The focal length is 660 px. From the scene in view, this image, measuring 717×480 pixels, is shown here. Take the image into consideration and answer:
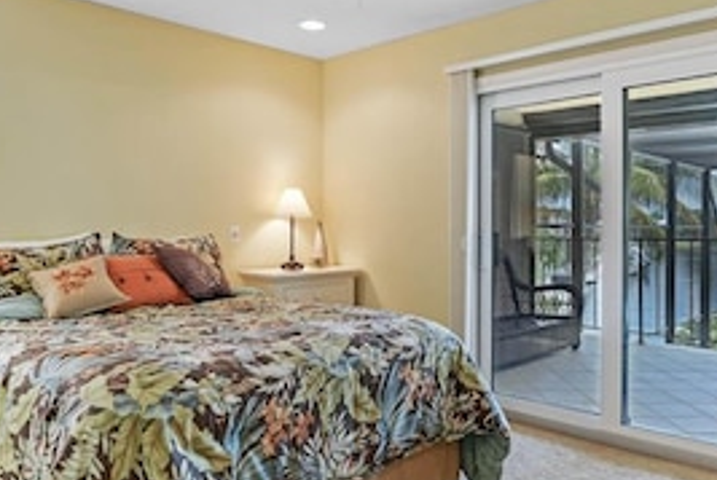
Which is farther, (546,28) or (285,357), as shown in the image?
(546,28)

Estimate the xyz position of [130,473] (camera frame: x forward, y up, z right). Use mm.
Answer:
(1767, -612, -588)

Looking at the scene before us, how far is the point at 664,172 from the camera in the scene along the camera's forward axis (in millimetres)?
3432

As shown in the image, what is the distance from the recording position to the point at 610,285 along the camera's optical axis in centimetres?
354

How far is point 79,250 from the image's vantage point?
139 inches

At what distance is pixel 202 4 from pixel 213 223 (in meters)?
1.40

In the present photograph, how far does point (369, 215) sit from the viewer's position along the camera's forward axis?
15.6 ft

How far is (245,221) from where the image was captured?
4.69 metres

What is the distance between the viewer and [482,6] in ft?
12.8

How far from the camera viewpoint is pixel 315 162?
5.10m

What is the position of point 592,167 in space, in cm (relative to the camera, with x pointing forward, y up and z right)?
(367, 41, 133)

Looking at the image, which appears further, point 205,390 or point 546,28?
point 546,28

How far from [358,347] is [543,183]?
6.79ft

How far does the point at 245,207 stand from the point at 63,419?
2875mm

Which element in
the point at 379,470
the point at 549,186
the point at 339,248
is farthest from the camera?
the point at 339,248

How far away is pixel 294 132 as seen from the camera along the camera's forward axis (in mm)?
4955

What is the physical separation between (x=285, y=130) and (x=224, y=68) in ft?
2.08

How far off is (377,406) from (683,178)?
2131mm

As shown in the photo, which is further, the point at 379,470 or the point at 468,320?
the point at 468,320

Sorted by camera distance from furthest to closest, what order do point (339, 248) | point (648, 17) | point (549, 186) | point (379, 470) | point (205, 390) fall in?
point (339, 248), point (549, 186), point (648, 17), point (379, 470), point (205, 390)

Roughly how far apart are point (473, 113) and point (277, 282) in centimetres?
168

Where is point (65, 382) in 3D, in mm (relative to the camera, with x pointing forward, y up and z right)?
(1989, -418, -847)

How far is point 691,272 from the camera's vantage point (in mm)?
3422
